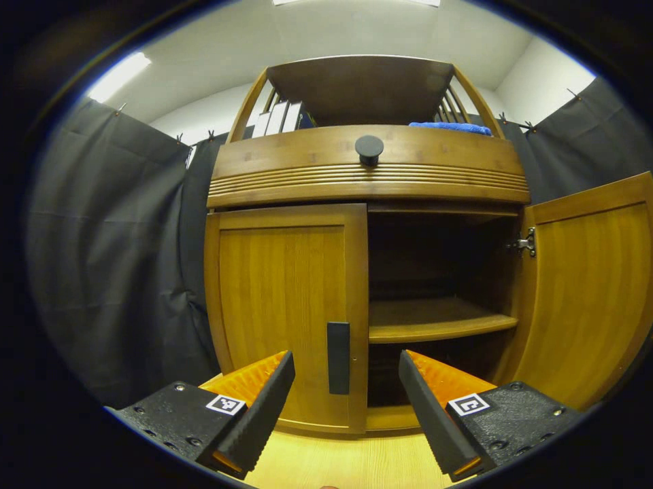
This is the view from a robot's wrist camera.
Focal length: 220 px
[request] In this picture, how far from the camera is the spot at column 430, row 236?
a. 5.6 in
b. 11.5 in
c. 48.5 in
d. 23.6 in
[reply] d. 23.6 in
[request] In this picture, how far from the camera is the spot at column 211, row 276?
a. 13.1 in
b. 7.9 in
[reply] a. 13.1 in
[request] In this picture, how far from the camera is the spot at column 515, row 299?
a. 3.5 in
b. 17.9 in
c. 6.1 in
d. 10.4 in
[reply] d. 10.4 in
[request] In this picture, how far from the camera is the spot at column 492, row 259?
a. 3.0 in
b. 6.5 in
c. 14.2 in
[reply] c. 14.2 in
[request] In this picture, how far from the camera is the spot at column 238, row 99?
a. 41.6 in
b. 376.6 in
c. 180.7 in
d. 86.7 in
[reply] a. 41.6 in
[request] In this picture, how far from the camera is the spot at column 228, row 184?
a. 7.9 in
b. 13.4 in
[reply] b. 13.4 in
